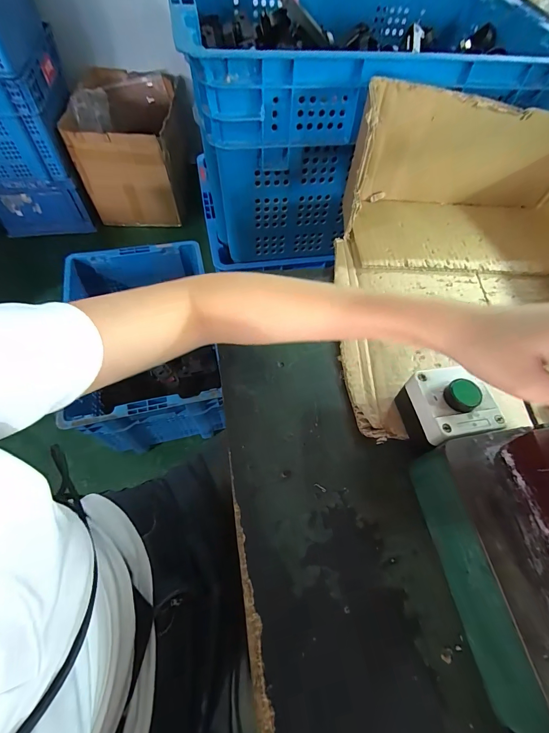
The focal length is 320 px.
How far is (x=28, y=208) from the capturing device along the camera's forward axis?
141.2cm

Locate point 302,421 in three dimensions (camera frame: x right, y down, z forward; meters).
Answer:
(0.031, 0.056, 0.322)

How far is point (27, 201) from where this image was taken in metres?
1.385

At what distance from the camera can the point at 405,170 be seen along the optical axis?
1.563ft

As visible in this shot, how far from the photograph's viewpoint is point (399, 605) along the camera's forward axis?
0.799ft

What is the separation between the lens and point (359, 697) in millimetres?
213

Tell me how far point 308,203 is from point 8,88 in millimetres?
1129

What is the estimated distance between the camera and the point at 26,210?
4.656 feet

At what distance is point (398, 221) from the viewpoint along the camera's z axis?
479mm

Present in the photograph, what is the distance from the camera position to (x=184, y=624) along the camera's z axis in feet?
1.215

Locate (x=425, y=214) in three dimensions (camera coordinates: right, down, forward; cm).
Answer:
(23.7, -23.3, 49.9)

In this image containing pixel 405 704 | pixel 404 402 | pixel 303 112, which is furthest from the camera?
pixel 303 112

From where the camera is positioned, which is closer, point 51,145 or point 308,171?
point 308,171

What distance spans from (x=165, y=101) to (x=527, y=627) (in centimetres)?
199.2

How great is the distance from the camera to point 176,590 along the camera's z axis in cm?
32.9

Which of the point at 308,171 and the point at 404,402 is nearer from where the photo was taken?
the point at 404,402

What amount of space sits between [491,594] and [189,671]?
33.2 centimetres

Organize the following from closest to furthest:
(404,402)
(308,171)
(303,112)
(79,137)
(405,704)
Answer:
(405,704) < (404,402) < (303,112) < (308,171) < (79,137)

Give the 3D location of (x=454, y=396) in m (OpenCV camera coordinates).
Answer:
(0.159, 0.028, 0.273)

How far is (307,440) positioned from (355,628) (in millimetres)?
152

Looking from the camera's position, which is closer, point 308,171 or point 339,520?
point 339,520

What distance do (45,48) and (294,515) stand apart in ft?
5.775

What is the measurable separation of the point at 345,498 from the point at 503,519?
12.1 centimetres
